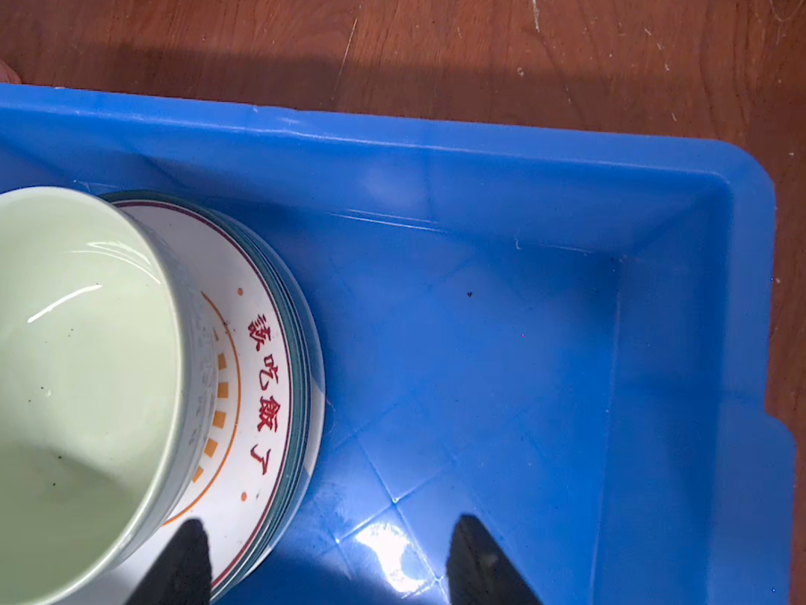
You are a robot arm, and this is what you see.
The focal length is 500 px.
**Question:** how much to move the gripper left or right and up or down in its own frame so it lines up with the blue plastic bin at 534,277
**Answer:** 10.6 cm right / 3.4 cm down

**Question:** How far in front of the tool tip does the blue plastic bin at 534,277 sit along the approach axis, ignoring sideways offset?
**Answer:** about 15.9 cm

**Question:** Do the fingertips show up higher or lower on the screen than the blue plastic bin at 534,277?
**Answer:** lower

